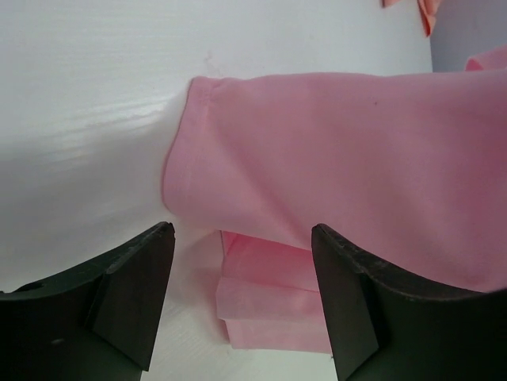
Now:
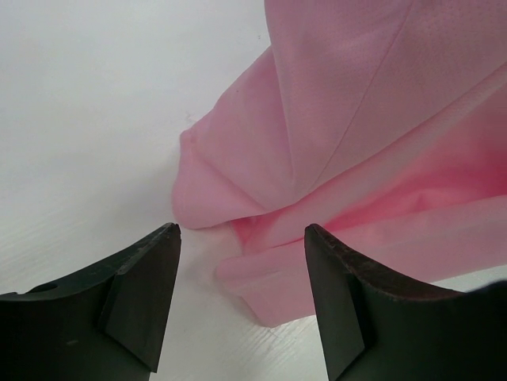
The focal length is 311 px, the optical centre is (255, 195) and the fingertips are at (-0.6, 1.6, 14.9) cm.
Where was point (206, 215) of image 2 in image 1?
[213, 213]
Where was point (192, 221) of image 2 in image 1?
[189, 215]
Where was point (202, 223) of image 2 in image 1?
[201, 222]
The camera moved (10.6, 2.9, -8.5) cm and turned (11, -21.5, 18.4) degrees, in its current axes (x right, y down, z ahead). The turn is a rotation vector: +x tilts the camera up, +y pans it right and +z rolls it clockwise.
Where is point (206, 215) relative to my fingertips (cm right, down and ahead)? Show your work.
Match in image 1: (213, 213)
Lens distortion: small
With the camera's turn undone = (213, 213) rotated by (-11, 21.5, -18.4) degrees = (349, 269)
Disparity in x = 349 - 206 = 143 px
Pixels from centre = 349 - 255 = 94 px
Depth = (focal length * move right - pixels from centre * move ahead) / disparity = (311 * 10.6 - 94 * (-8.5)) / 143 = (3296.6 - (-799)) / 143 = 4095.6 / 143 = 28.6 cm
Right of the camera = (x - centre x) * depth / focal length = (206 - 255) * 28.6 / 311 = -4.5 cm
Down from the camera = (y - centre y) * depth / focal length = (215 - 195) * 28.6 / 311 = 1.8 cm
Offset = (right, down, depth) - fingertips = (-4.5, 1.8, 28.6) - (-0.6, 1.6, 14.9) = (-3.9, 0.2, 13.7) cm
Would closing now pinch that exact spot? no
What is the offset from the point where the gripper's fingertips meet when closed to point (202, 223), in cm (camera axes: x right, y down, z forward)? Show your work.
Match in image 1: (201, 222)
Lens distortion: small
With the camera's turn undone = (201, 222) rotated by (-11, 21.5, -18.4) degrees = (340, 282)
Disparity in x = 340 - 202 = 138 px
Pixels from centre = 340 - 255 = 85 px
Depth = (focal length * move right - pixels from centre * move ahead) / disparity = (311 * 10.6 - 85 * (-8.5)) / 138 = (3296.6 - (-722.5)) / 138 = 4019.1 / 138 = 29.1 cm
Right of the camera = (x - centre x) * depth / focal length = (202 - 255) * 29.1 / 311 = -5.0 cm
Down from the camera = (y - centre y) * depth / focal length = (223 - 195) * 29.1 / 311 = 2.6 cm
Offset = (right, down, depth) - fingertips = (-5.0, 2.6, 29.1) - (-0.6, 1.6, 14.9) = (-4.4, 1.0, 14.2) cm
Would closing now pinch that exact spot? no
